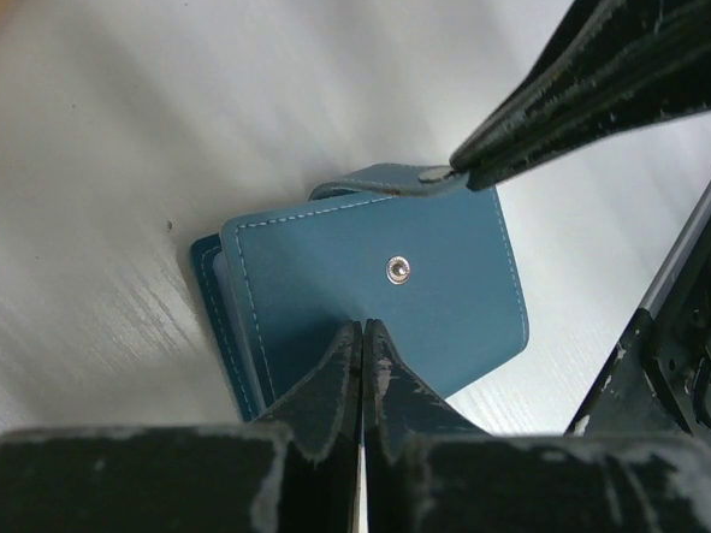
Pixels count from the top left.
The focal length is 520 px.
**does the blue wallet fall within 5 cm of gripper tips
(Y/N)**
Y

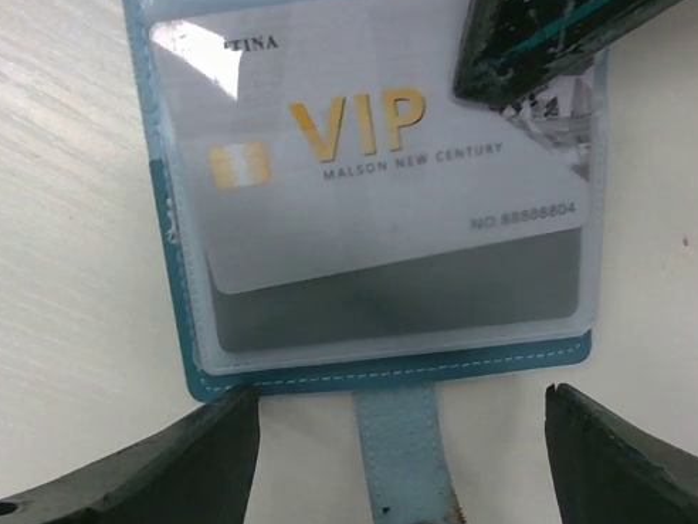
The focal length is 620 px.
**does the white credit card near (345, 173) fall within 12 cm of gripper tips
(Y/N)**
Y

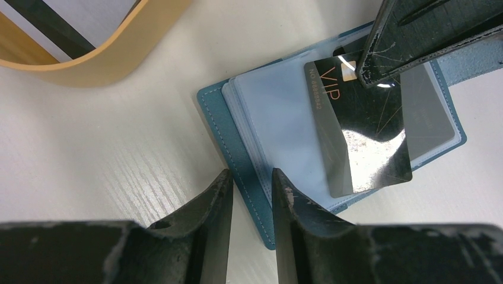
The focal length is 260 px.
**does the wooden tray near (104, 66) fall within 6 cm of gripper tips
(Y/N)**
N

